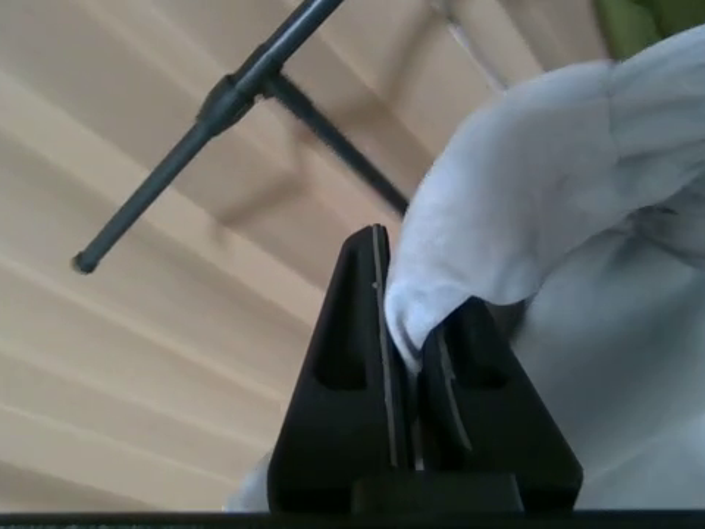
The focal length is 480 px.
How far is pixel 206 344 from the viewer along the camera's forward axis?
918mm

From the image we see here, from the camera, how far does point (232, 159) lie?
0.69 meters

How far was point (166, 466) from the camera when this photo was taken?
114.8 cm

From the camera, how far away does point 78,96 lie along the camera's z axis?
0.58 metres

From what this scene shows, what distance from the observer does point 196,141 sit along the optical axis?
0.46 metres

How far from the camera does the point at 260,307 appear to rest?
0.90 m

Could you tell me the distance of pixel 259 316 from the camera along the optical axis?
0.91 meters

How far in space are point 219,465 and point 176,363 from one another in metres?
0.38

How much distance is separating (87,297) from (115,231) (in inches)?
14.74

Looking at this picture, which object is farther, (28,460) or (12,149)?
(28,460)

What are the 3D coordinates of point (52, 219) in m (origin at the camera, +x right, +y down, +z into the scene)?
(-0.452, -0.067, 0.732)

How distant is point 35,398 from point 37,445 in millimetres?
111

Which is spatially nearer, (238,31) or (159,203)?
(238,31)

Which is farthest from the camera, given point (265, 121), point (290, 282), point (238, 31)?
point (290, 282)

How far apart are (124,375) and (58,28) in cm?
63.7

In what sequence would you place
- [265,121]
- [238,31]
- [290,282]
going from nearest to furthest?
1. [238,31]
2. [265,121]
3. [290,282]

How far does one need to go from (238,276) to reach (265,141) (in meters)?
0.26

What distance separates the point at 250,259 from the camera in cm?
78.4

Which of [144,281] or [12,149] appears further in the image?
[144,281]

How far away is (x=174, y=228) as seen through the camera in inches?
30.06

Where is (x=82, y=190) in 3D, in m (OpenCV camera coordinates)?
(-0.398, -0.109, 0.717)

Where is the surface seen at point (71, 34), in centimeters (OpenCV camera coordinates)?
(-32.3, -26.4, 55.7)

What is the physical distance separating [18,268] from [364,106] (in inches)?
23.55
